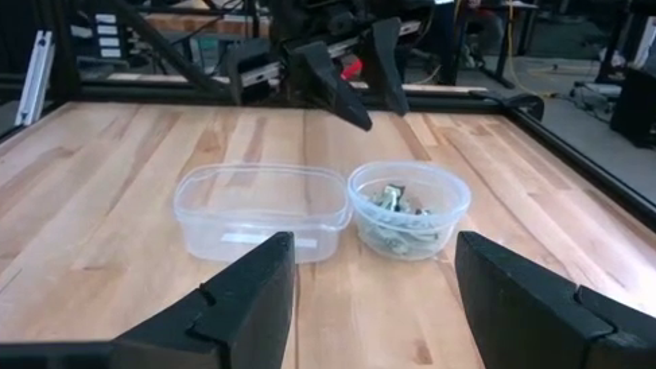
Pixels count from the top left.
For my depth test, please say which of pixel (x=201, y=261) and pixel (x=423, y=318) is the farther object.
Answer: Pixel (x=201, y=261).
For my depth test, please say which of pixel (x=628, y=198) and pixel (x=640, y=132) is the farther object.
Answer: Pixel (x=640, y=132).
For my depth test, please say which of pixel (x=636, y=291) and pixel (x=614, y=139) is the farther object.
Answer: Pixel (x=614, y=139).
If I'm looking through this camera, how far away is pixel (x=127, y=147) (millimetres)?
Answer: About 549 millimetres.
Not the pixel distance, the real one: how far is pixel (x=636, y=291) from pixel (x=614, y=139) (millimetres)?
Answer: About 3040 millimetres.
